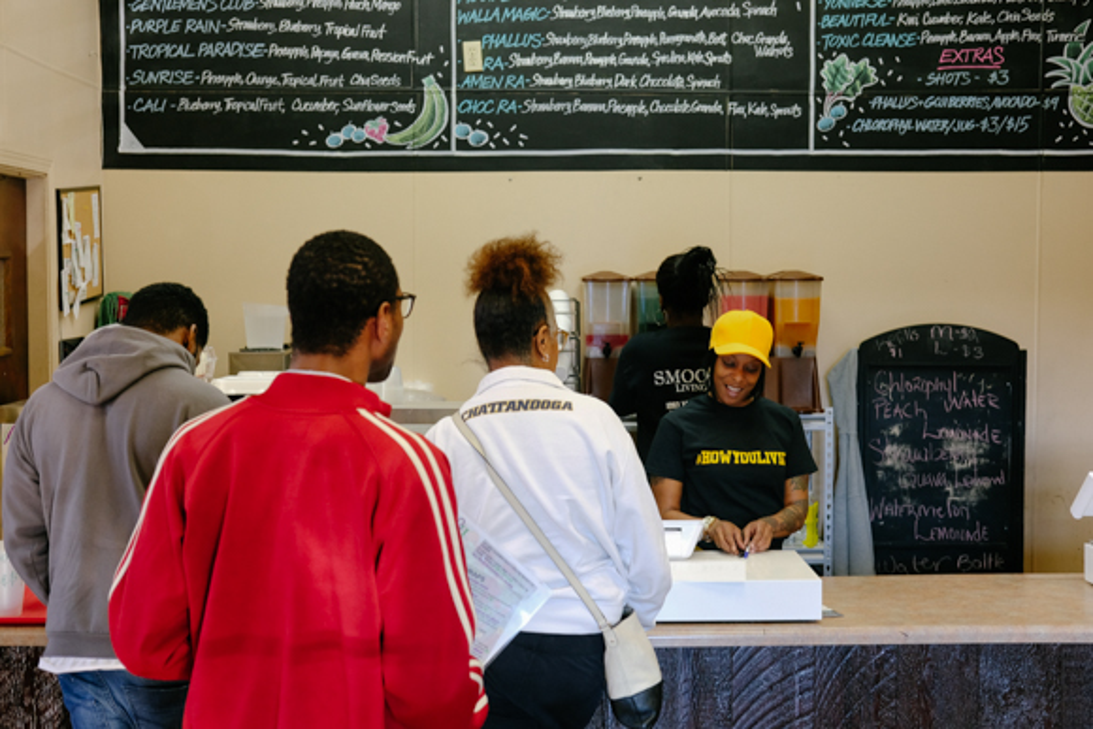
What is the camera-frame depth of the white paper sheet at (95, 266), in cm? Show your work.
Edge pixels: (95, 241), (96, 286)
Physical size parallel to the image plane ≈ 18.5 cm
Size in pixels = √((96 - 95)² + (286 - 241)²) = 45 px
Focal length ≈ 970 px
Depth = focal length · physical size / size in pixels = 970 · 18.5 / 45 = 398.8 cm
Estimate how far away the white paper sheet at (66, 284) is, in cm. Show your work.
Edge pixels: (65, 260), (66, 316)
Physical size parallel to the image plane ≈ 21.6 cm
Size in pixels = √((66 - 65)² + (316 - 260)²) = 56 px
Depth = focal length · physical size / size in pixels = 970 · 21.6 / 56 = 374.1 cm
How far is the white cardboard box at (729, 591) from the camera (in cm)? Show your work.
Edge pixels: (671, 586), (822, 586)
Physical size parallel to the image plane ≈ 33.7 cm
Size in pixels = 822 - 671 = 151 px
Depth = focal length · physical size / size in pixels = 970 · 33.7 / 151 = 216.5 cm
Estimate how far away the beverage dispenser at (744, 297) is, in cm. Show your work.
Edge pixels: (720, 294), (769, 294)
Physical size parallel to the image plane ≈ 19.9 cm
Size in pixels = 769 - 720 = 49 px
Depth = focal length · physical size / size in pixels = 970 · 19.9 / 49 = 393.9 cm
